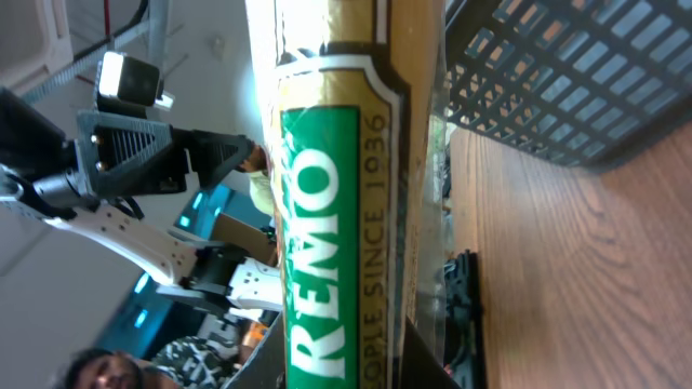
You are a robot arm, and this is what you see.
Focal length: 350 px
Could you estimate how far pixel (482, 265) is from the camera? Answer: 552 millimeters
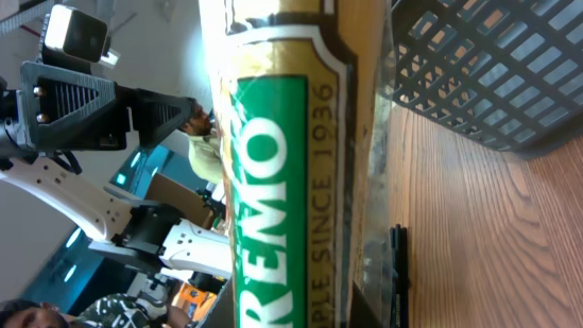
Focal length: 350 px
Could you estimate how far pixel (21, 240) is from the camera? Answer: 3807 millimeters
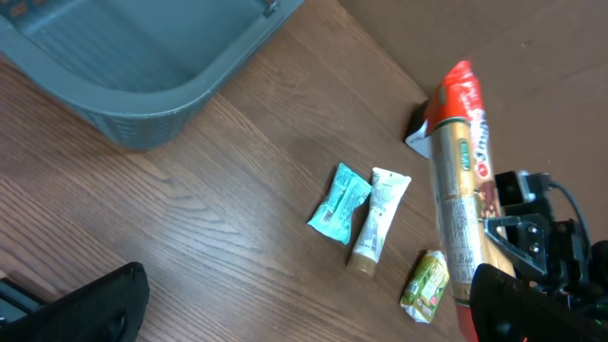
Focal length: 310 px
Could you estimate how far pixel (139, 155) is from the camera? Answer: 441 millimeters
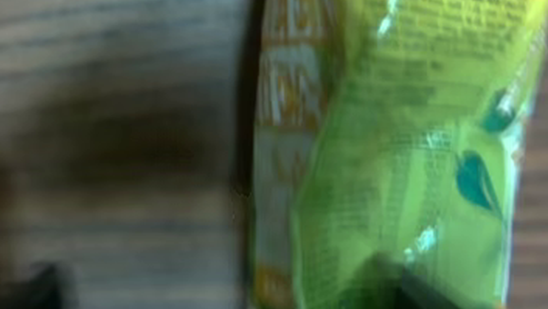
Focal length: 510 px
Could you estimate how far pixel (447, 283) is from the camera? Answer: 86 millimeters
